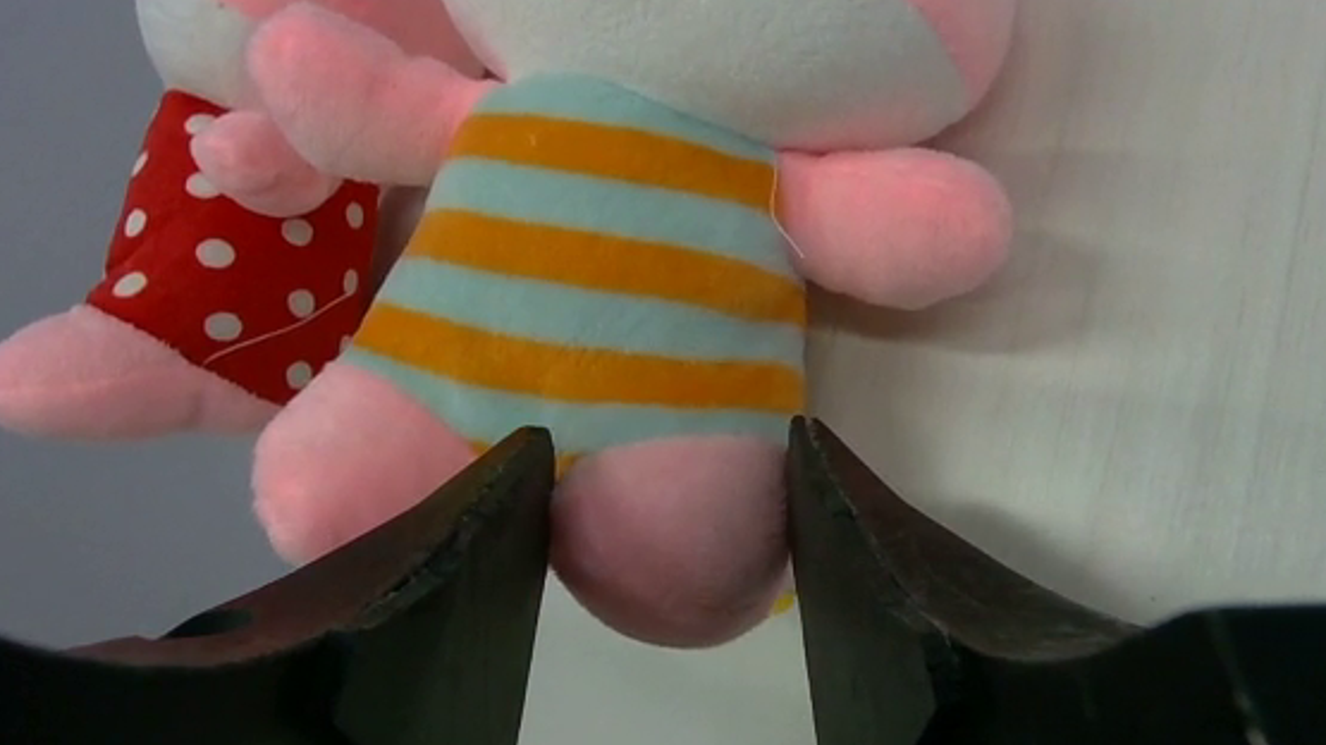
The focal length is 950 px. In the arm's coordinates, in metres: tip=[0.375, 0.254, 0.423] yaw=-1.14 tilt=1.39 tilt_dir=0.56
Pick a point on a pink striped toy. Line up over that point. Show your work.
Pink striped toy: at (627, 254)
Spot straight below the gripper: (669, 441)
Gap right in the picture ≈ 0.001 m
Gap up in the picture ≈ 0.027 m
Picture right, in the arm's axes = (cos(yaw), sin(yaw)) = (cos(-1.14), sin(-1.14)) = (0.418, -0.909)
Picture up, in the arm's axes = (-sin(yaw), cos(yaw)) = (0.909, 0.418)
Move = gap right × picture right + gap up × picture up = 0.001 × (0.418, -0.909) + 0.027 × (0.909, 0.418) = (0.025, 0.010) m
Goal = tip + move = (0.375, 0.254) + (0.025, 0.010) = (0.400, 0.264) m
Distance to move = √(0.025² + 0.010²) = 0.027 m
Lined up already (within 0.02 m)? 0.027 ≥ 0.02, so no
